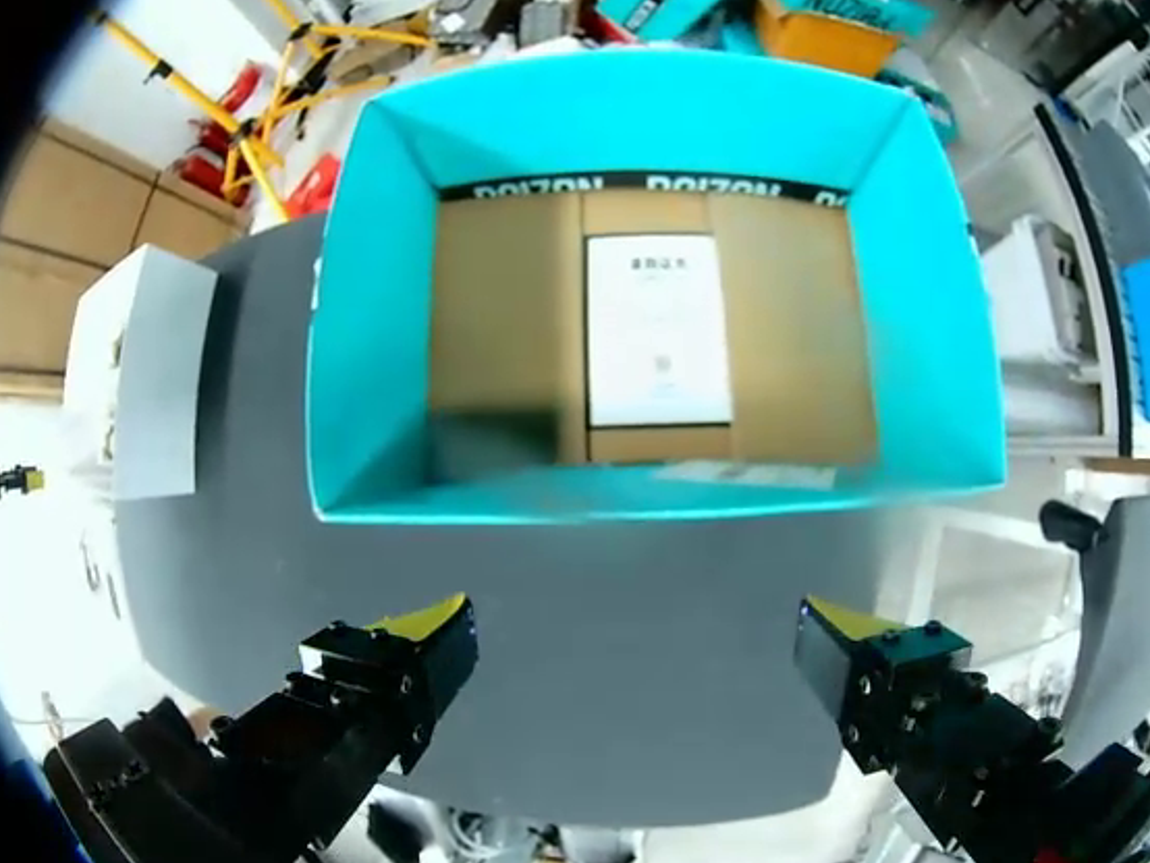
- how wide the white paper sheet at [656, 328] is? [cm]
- 11.2 cm.
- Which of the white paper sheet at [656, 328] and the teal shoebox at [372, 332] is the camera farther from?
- The white paper sheet.
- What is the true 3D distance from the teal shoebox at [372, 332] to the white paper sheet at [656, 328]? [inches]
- 8.6 in.
